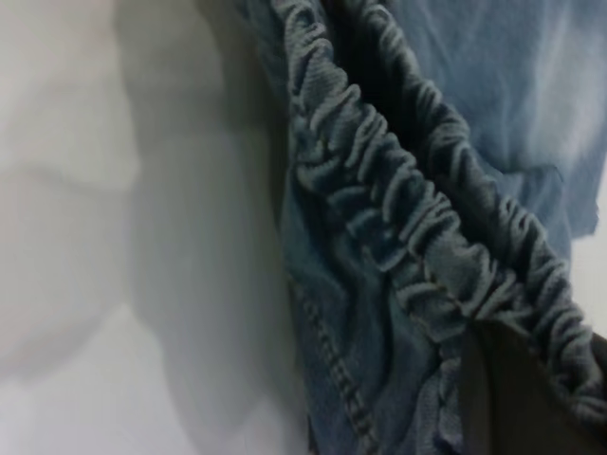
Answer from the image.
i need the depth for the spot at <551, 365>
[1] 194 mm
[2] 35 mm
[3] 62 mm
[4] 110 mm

4

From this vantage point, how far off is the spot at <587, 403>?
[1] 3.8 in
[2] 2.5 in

1

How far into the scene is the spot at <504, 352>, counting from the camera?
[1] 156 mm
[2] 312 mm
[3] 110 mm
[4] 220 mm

3

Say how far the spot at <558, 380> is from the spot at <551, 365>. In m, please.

0.004 m

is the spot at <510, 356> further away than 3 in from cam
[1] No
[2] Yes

2

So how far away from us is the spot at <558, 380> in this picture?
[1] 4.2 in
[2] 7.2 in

1

